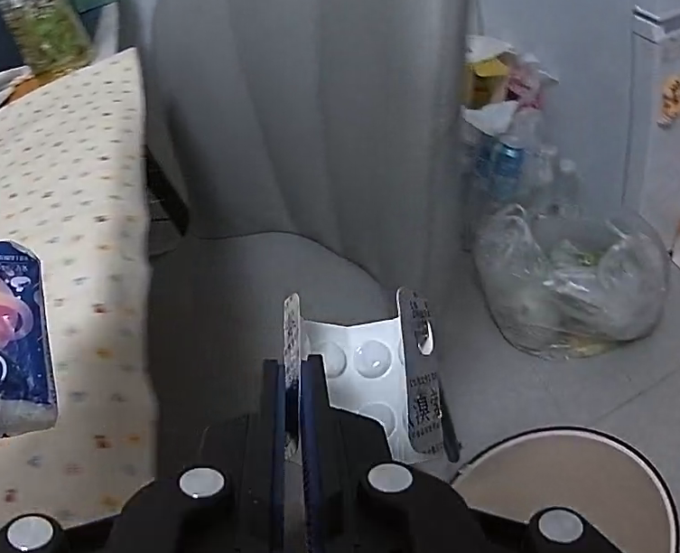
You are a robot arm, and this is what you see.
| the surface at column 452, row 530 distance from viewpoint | 7.1 cm. |
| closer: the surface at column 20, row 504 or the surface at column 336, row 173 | The surface at column 20, row 504. |
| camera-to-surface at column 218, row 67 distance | 64.1 cm. |
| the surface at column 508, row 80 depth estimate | 108.3 cm. |
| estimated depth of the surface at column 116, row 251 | 34.3 cm. |
